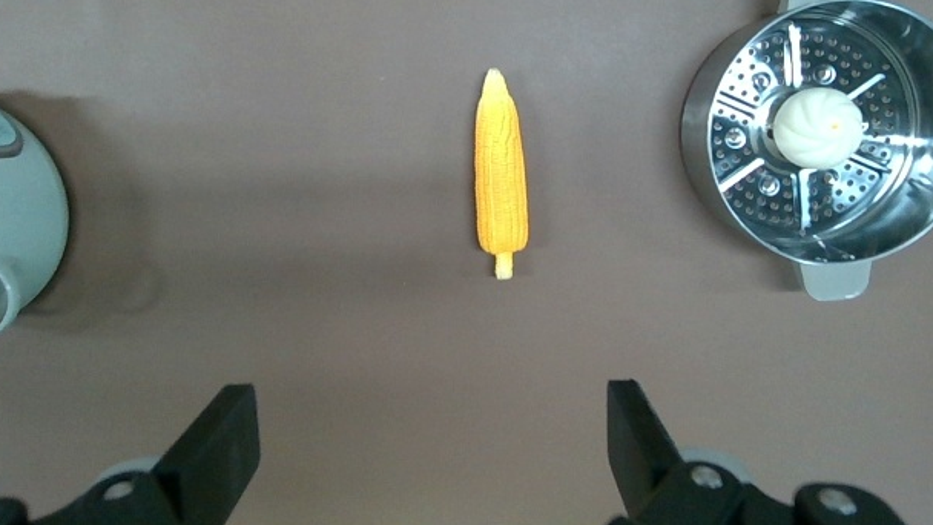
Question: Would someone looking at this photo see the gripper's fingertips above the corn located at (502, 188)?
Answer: no

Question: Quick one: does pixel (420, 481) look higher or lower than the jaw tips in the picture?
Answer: lower

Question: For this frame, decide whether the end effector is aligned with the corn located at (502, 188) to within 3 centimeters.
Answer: no

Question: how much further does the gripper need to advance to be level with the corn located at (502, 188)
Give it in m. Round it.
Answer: approximately 0.41 meters

